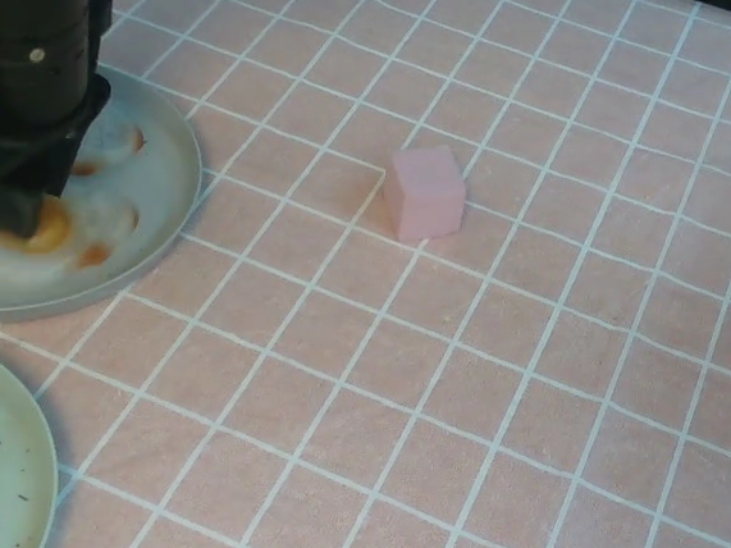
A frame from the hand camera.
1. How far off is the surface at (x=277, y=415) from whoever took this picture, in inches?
roughly 22.0 inches
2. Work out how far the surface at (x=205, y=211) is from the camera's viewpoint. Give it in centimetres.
roughly 64.9 centimetres
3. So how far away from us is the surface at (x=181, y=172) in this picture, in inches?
roughly 25.8 inches
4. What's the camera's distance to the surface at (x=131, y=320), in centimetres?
roughly 59.0 centimetres
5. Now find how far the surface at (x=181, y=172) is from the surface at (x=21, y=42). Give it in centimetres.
roughly 18.5 centimetres
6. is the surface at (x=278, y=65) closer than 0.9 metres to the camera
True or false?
true
